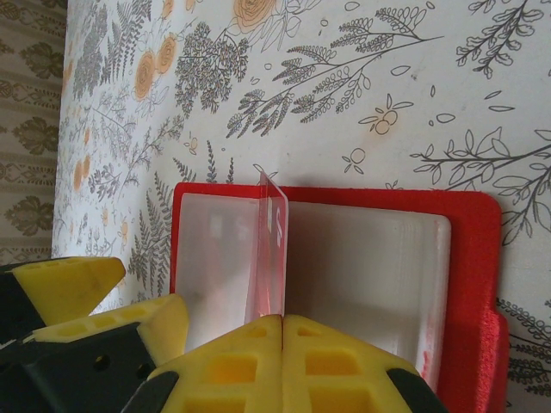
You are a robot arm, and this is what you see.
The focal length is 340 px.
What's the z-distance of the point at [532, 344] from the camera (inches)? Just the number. 3.1
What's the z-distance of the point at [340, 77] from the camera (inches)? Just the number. 5.0
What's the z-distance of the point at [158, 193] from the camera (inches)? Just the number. 9.4
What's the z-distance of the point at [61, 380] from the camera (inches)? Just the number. 4.4
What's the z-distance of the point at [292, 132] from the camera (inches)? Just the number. 5.7
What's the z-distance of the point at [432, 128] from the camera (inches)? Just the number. 3.9
